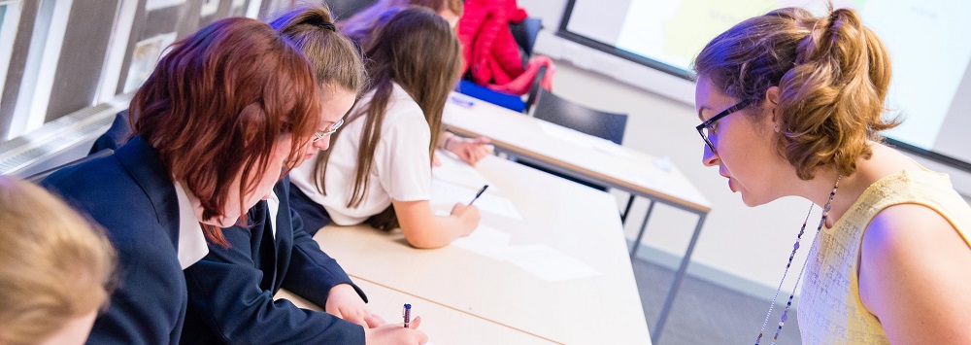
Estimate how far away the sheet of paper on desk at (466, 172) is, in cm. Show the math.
Endpoints: (433, 167), (494, 184)
Actual size ≈ 20.6 cm
Size in pixels = sqrt((494 - 433)^2 + (184 - 167)^2) = 63 px
Focal length ≈ 840 px
Depth = focal length * actual size / size in pixels = 840 * 20.6 / 63 = 274.7 cm
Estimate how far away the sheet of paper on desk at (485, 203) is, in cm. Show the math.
Endpoints: (431, 200), (518, 210)
Actual size ≈ 25.5 cm
Size in pixels = sqrt((518 - 431)^2 + (210 - 200)^2) = 88 px
Depth = focal length * actual size / size in pixels = 840 * 25.5 / 88 = 243.4 cm
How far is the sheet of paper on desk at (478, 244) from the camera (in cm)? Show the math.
Endpoints: (453, 242), (505, 259)
Actual size ≈ 13.8 cm
Size in pixels = sqrt((505 - 453)^2 + (259 - 242)^2) = 55 px
Depth = focal length * actual size / size in pixels = 840 * 13.8 / 55 = 210.8 cm
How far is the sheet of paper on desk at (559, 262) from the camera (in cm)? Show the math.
Endpoints: (505, 251), (601, 273)
Actual size ≈ 24.4 cm
Size in pixels = sqrt((601 - 505)^2 + (273 - 251)^2) = 98 px
Depth = focal length * actual size / size in pixels = 840 * 24.4 / 98 = 209.1 cm
